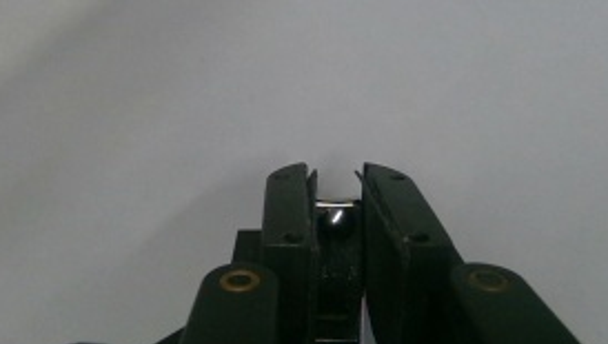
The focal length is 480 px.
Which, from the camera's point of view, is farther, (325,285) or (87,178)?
(87,178)

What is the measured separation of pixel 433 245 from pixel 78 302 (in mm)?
75

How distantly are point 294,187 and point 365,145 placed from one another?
0.037 m

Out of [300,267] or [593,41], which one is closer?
[300,267]

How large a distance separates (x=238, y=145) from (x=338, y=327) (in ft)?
0.169

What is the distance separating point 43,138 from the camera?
11.4cm

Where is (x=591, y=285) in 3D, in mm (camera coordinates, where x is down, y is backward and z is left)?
(25, -110, -64)

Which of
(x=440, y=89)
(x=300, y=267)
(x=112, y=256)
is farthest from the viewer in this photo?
(x=440, y=89)

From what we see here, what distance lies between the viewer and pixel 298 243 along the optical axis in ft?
0.244

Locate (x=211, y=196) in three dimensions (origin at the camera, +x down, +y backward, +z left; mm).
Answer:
(6, -112, 22)

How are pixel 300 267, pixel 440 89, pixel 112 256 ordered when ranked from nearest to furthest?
pixel 300 267 < pixel 112 256 < pixel 440 89

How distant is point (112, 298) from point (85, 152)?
3.6 cm

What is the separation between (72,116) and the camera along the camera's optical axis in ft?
0.382

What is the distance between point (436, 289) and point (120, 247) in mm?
69

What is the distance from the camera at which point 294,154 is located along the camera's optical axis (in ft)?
0.384

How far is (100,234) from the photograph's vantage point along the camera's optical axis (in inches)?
4.19

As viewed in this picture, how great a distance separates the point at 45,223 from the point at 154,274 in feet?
0.093

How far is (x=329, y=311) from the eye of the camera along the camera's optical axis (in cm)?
8.5

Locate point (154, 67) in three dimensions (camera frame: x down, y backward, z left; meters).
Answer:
(-0.027, -0.123, 0.039)

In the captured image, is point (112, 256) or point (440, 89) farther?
point (440, 89)

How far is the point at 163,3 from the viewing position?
0.429 feet

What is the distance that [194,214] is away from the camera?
110 millimetres

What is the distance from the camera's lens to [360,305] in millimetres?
86
